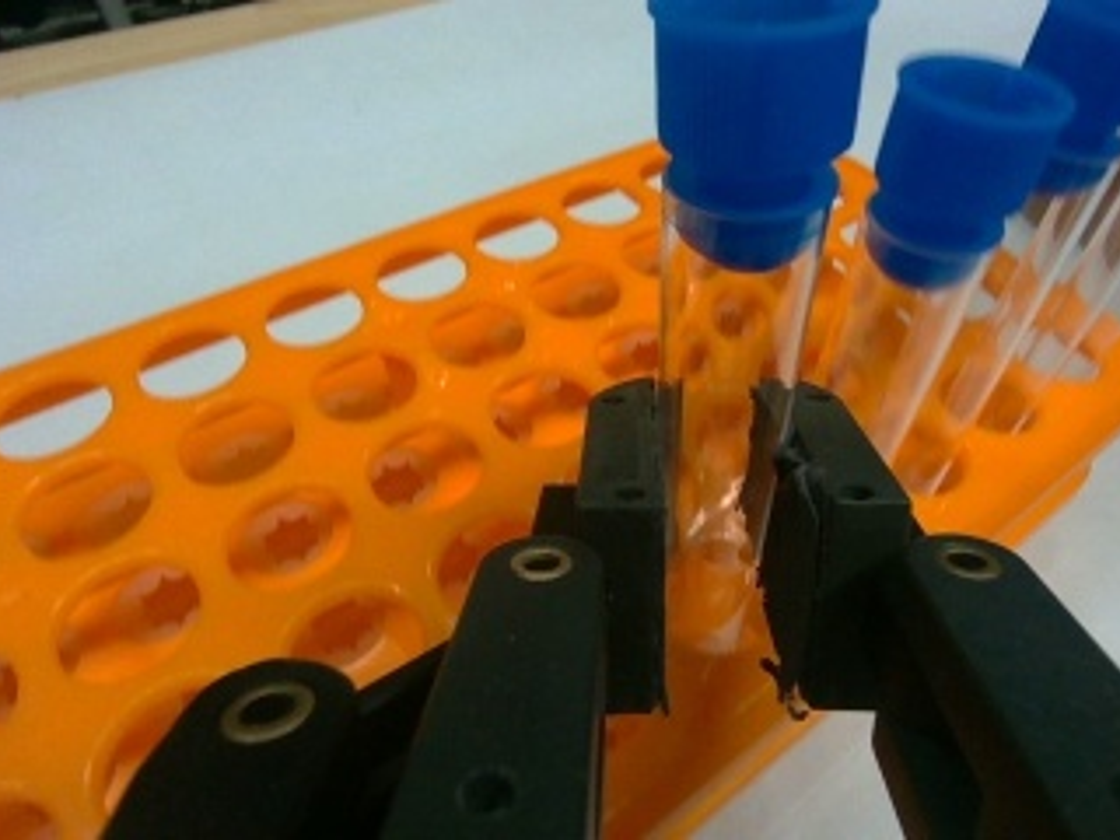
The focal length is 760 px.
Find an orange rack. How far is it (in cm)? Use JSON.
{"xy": [218, 495], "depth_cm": 11.7}
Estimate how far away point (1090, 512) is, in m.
0.182
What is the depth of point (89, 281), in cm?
22.0
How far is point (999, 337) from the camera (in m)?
0.110
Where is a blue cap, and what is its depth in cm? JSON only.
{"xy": [757, 57], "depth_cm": 5.2}
